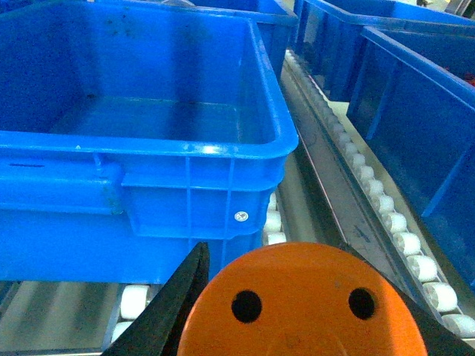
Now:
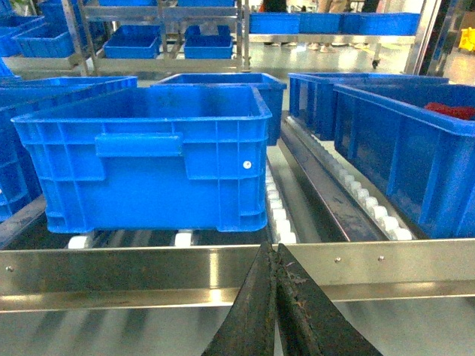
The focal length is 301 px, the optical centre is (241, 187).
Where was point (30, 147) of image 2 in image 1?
out of view
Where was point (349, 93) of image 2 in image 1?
[389, 49]
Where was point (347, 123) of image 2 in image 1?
[374, 88]
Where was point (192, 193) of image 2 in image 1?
[145, 249]
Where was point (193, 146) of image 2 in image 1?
[143, 191]
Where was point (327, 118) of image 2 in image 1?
[343, 70]
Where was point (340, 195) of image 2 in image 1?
[360, 209]
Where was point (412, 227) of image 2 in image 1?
[452, 272]
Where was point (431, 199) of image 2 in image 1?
out of view
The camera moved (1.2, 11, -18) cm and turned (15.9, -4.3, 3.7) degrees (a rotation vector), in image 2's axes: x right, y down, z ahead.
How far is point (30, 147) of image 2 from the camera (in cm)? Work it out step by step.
Same point in image 1: out of view, so can't triangulate
Depth ≈ 37.3 cm
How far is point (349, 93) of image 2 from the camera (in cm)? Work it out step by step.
Same point in image 1: (389, 49)
Lens distortion: small
Without the rotation = (389, 49) rotated by (-15.9, 4.3, -3.7) degrees = (397, 128)
Shift in x = 397 - 349 = 48 px
Pixels from centre = 397 - 241 = 156 px
Depth = (focal length · move right - pixels from centre · move ahead) / shift = (301 · 1.2 - 156 · (-18)) / 48 = (361.2 - (-2808)) / 48 = 3169.2 / 48 = 66.0 cm
